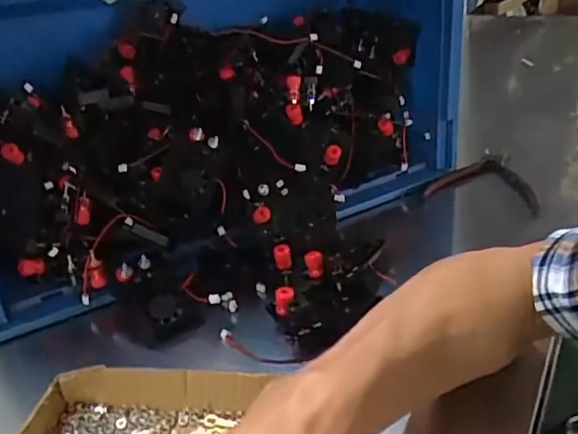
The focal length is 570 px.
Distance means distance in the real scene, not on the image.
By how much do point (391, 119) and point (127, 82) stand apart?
11.91 inches

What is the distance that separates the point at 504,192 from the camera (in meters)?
0.680

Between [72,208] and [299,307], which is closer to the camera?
[299,307]

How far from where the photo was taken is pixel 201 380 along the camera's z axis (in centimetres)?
40.8

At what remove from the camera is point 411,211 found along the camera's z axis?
2.187ft

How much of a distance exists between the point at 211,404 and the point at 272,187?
26.2cm

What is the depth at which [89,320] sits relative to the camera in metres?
0.538

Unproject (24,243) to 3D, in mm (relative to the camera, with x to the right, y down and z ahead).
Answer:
(-247, 25, 534)

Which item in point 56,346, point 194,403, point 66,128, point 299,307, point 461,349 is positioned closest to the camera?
point 461,349

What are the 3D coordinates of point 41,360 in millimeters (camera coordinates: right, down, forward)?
(-226, 131, 522)

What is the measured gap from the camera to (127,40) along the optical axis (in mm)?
667

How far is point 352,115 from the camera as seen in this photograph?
65.6cm

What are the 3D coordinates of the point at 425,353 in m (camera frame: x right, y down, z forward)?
(0.074, 0.074, 0.311)

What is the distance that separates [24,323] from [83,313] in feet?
0.166

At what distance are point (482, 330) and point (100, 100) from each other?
438 mm

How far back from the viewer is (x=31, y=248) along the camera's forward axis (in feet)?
1.717

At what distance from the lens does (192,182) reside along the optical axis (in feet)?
1.855

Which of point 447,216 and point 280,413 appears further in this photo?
point 447,216

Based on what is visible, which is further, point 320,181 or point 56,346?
point 320,181

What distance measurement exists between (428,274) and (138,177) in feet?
1.045

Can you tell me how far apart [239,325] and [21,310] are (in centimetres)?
20.7

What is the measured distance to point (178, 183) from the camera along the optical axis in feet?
1.855

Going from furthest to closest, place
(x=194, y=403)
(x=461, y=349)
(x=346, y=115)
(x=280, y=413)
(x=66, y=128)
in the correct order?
1. (x=346, y=115)
2. (x=66, y=128)
3. (x=194, y=403)
4. (x=461, y=349)
5. (x=280, y=413)
